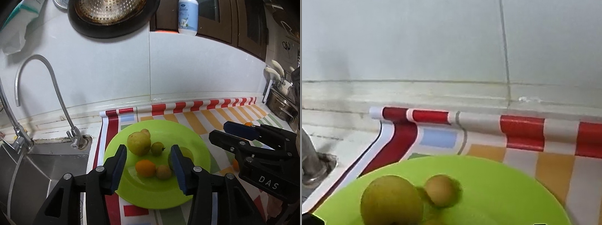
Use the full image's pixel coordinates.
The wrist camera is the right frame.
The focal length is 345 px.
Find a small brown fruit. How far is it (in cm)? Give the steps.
Pixel: (442, 189)
Edges: (437, 175), (449, 207)
Size in the image = √((449 - 437)² + (207 - 175)²) = 34 px
Actual size ≈ 2.8 cm
Distance = focal length · actual size / size in the image = 345 · 2.8 / 34 = 28.4 cm
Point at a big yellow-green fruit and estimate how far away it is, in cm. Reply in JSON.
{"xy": [391, 207], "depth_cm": 24.0}
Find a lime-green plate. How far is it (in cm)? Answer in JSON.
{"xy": [527, 198], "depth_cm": 26.6}
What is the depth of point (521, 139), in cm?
34.2
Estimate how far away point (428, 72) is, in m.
0.360
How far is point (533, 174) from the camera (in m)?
0.313
